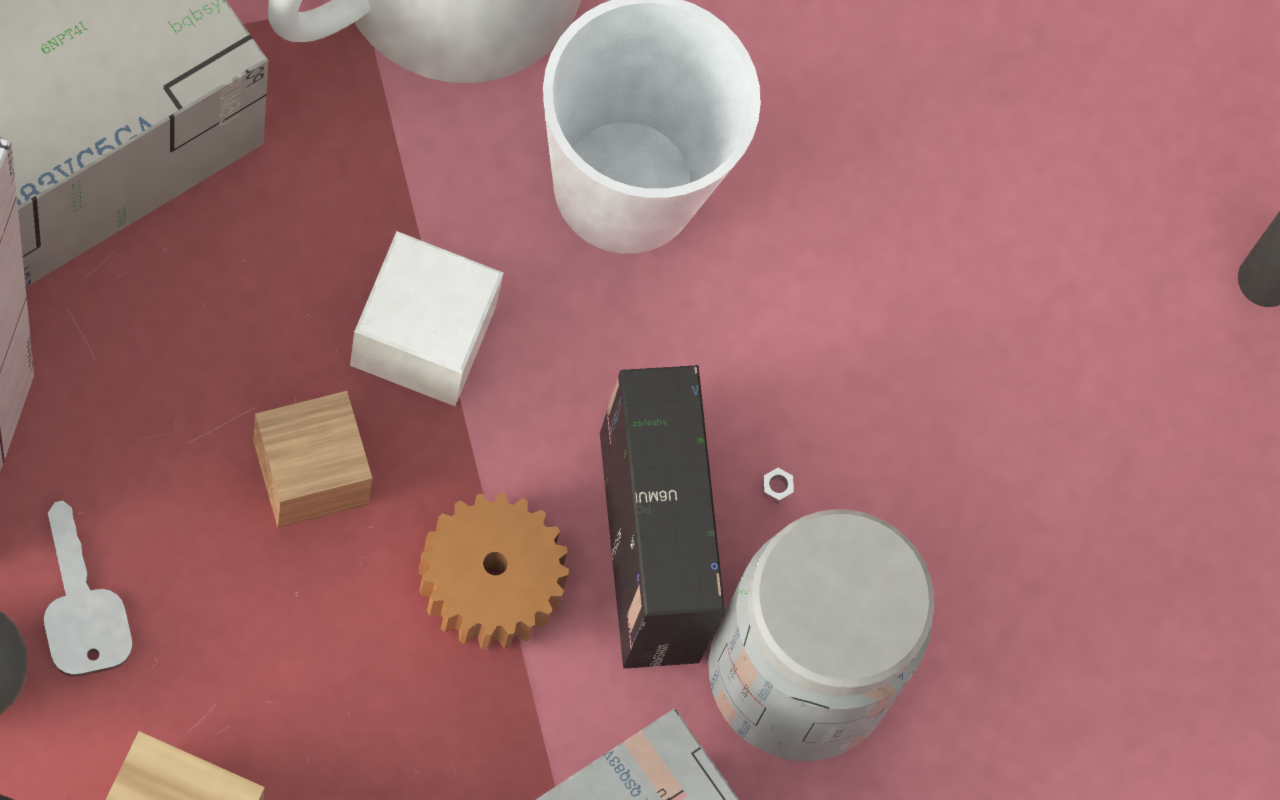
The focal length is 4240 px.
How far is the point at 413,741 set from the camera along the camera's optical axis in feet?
4.437

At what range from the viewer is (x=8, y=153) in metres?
1.178

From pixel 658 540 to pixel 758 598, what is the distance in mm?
47

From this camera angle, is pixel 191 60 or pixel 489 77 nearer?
pixel 191 60

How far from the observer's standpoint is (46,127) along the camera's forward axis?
4.340 ft

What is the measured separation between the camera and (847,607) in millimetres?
1280

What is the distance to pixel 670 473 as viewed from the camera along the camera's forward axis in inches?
51.85

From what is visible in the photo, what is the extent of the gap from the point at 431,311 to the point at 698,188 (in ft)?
0.317

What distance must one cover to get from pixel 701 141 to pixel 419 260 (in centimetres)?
10.6

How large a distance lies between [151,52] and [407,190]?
0.114m

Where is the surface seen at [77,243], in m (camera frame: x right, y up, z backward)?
(-0.183, 0.051, -1.378)

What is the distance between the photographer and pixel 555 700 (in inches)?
53.61

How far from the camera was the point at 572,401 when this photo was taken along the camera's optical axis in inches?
54.84

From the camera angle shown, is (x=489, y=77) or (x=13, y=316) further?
(x=489, y=77)

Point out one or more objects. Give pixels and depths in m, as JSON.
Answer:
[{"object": "block", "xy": [425, 318], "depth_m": 1.357}, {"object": "key", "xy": [82, 610], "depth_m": 1.350}]

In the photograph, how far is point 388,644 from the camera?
136.1 cm

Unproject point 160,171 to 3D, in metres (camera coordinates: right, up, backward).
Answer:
(-0.155, 0.074, -1.367)
